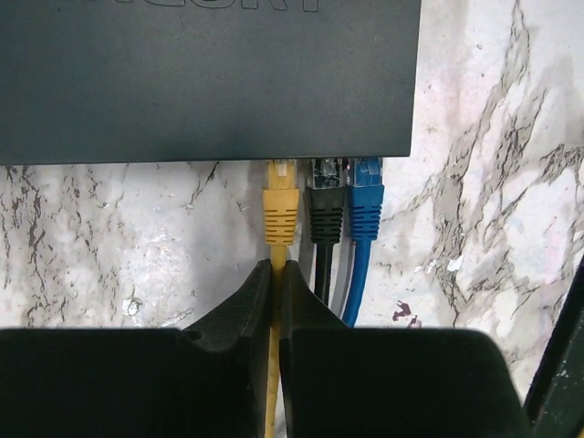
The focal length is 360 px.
Prompt: Looking down the gripper's axis, how far ahead of the tips is the switch at (201, 78)? Tell me briefly.
Response: Looks like 1.9 cm.

Prompt: Looking down the gripper's axis, how far ahead of the tips is the blue plug at (365, 208)? Tell me briefly.
Response: Looks like 1.1 cm.

Prompt: Looking down the gripper's axis, how far ahead of the tips is the yellow plug at (280, 196)? Tell me briefly.
Response: Looks like 0.7 cm.

Prompt: Looking down the gripper's axis, how far ahead of the tips is the black plug at (326, 208)? Tell me briefly.
Response: Looks like 0.9 cm.

Prompt: Horizontal alignment with the black plug at (326, 208) requires moving which way, left or right? Tell me briefly.
Response: The answer is right.

Prompt: What lateral offset separates the blue plug at (365, 208) from the gripper's fingertips? Tell me briefly.
Response: Just about 3.4 cm right.

Prompt: For the next grasp on the switch at (201, 78), shift left or shift right? Tell me briefly.
Response: Confirmed: left.

